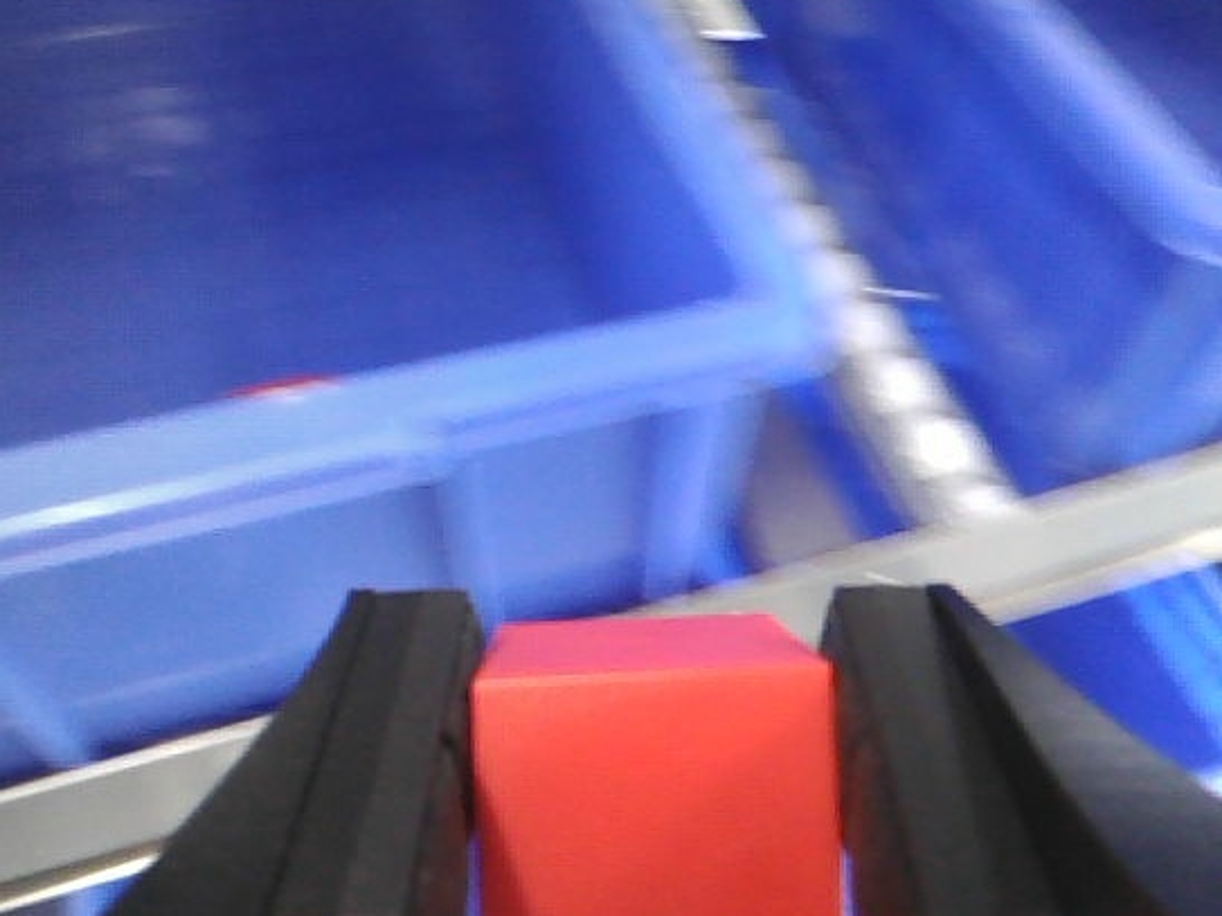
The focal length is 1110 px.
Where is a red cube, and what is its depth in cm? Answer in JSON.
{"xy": [658, 759], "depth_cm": 9.8}
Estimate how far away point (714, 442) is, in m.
0.337
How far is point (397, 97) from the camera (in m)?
0.620
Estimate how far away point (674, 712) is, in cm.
9.8
